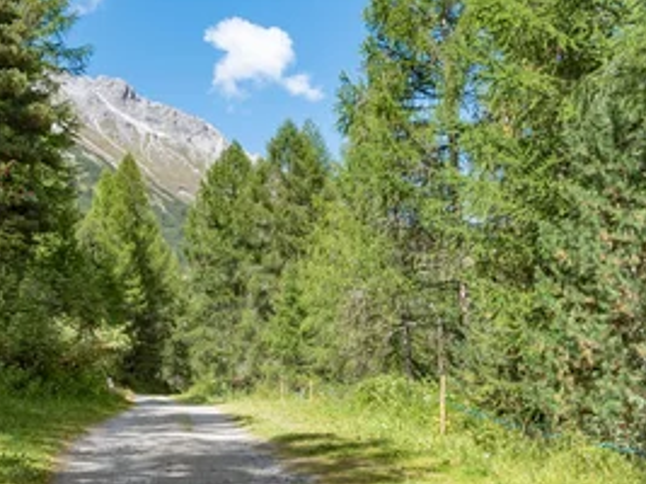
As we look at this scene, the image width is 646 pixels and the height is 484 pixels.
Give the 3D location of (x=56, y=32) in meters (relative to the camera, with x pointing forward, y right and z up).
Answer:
(18.74, -7.62, 5.99)

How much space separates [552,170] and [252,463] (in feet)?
23.9

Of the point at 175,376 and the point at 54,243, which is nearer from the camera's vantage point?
the point at 54,243

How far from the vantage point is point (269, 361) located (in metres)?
36.7

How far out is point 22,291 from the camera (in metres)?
19.5

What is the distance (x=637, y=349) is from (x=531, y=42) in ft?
20.1

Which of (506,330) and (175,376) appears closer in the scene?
(506,330)

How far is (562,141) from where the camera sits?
12.5m

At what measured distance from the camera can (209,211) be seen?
44274 mm

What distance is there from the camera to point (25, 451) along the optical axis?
1103 centimetres

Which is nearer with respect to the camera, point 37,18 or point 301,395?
point 37,18

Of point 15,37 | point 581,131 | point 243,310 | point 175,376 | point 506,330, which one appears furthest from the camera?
point 175,376

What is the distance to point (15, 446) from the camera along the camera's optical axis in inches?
441

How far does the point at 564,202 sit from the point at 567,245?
1972 mm

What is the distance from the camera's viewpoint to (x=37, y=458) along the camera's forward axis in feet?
34.9

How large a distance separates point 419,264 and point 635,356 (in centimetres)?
759

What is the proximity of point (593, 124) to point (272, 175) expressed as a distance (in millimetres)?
30756

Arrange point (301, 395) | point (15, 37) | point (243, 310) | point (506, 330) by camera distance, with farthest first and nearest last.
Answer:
point (243, 310)
point (301, 395)
point (15, 37)
point (506, 330)

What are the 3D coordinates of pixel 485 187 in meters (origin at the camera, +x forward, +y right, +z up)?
(12.96, 2.82, 0.99)

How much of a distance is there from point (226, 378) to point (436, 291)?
2759 cm

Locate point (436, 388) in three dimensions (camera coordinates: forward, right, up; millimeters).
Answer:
(16142, 2434, -3255)

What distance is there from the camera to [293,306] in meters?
32.7

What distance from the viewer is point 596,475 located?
30.6 feet
